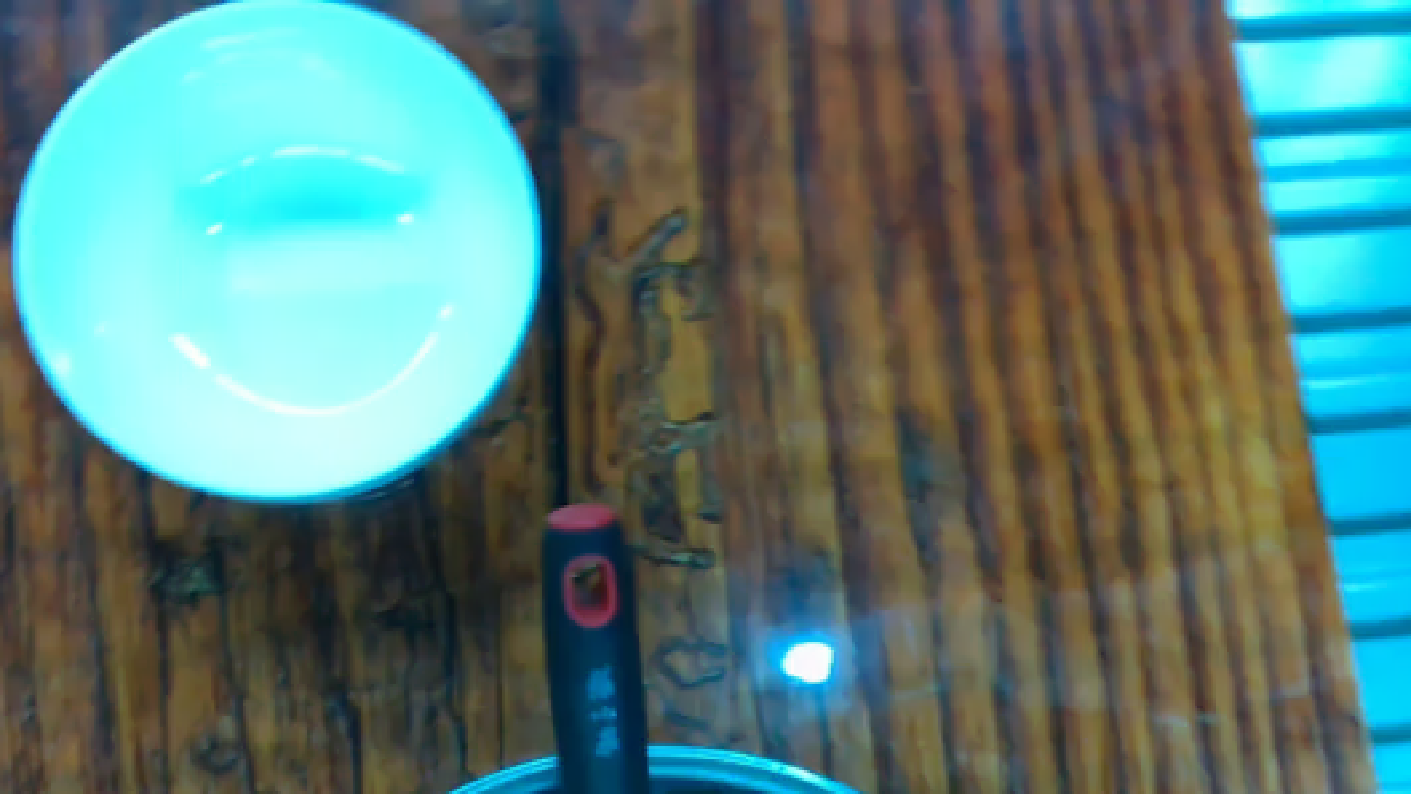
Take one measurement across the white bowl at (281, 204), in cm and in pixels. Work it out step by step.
Real span ≈ 15.7 cm
Edge pixels: (14, 249), (538, 249)
Span in pixels = 538 − 14 = 524 px
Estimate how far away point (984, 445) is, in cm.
45.2
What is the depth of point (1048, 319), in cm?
45.9
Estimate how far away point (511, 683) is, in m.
0.430
